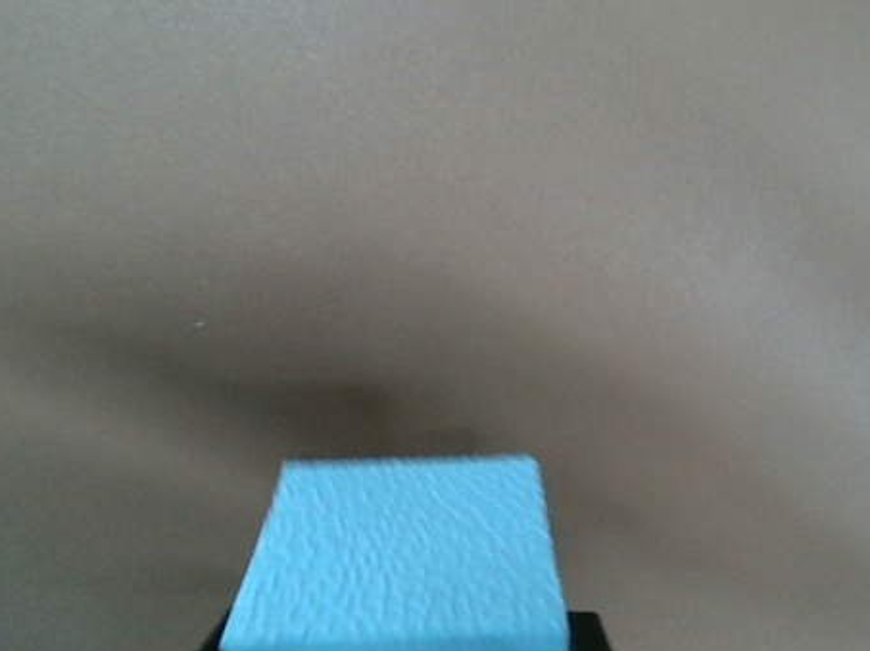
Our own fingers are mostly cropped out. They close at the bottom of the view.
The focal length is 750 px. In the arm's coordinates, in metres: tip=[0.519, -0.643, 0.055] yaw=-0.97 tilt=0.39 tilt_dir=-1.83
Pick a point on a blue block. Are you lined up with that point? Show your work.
Blue block: at (392, 634)
Where the gripper would land: (414, 643)
Offset right in the picture ≈ -0.007 m
Offset up in the picture ≈ 0.028 m
Picture right, in the arm's axes = (cos(yaw), sin(yaw)) = (cos(-0.97), sin(-0.97)) = (0.565, -0.825)
Picture up, in the arm's axes = (-sin(yaw), cos(yaw)) = (0.825, 0.565)
Move = offset right × picture right + offset up × picture up = -0.007 × (0.565, -0.825) + 0.028 × (0.825, 0.565) = (0.019, 0.022) m
New position = tip + move = (0.519, -0.643) + (0.019, 0.022) = (0.538, -0.621) m
Distance to move = √(0.019² + 0.022²) = 0.029 m
Lined up (within 0.02 m)? 0.029 ≥ 0.02, so no
